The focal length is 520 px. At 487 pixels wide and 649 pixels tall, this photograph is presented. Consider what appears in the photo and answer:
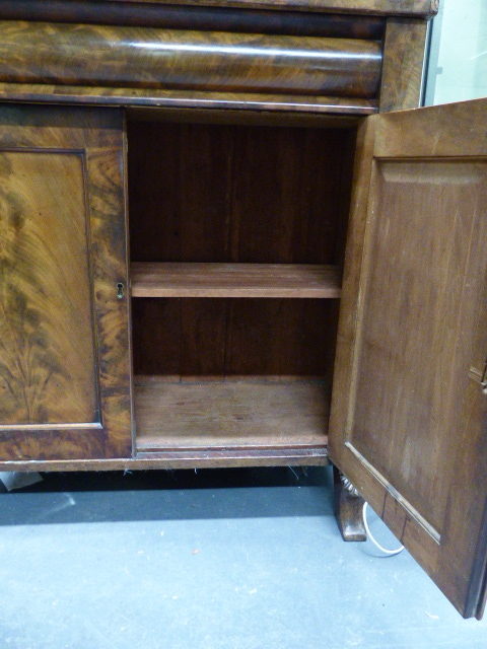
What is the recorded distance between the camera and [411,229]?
782mm

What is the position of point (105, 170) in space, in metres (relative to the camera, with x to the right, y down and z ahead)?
(-0.24, -0.26, 0.90)

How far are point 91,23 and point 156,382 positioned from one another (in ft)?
2.90

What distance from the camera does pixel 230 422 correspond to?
3.92ft

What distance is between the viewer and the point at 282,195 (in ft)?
4.42

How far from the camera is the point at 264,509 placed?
1226mm

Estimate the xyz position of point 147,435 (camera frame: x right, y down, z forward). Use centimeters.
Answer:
(-21, 24, 112)

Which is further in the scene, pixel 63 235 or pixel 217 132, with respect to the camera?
pixel 217 132

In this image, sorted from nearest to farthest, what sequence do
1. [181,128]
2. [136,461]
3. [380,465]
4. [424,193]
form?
[424,193] → [380,465] → [136,461] → [181,128]

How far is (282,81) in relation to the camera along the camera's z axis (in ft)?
2.90

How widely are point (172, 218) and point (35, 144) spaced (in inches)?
19.4

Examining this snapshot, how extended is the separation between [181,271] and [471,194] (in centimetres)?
70

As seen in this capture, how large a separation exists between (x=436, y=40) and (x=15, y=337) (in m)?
1.42

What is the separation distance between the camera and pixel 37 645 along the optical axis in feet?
2.85

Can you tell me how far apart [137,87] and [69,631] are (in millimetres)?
934

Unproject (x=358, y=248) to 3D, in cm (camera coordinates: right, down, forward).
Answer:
(21, -14, 94)

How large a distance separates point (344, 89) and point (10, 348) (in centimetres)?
76

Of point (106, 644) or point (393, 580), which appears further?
point (393, 580)

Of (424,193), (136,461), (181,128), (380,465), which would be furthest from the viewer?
(181,128)

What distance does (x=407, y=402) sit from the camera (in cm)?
81

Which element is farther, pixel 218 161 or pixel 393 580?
pixel 218 161

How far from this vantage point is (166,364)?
144 cm

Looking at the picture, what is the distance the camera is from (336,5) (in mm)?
847
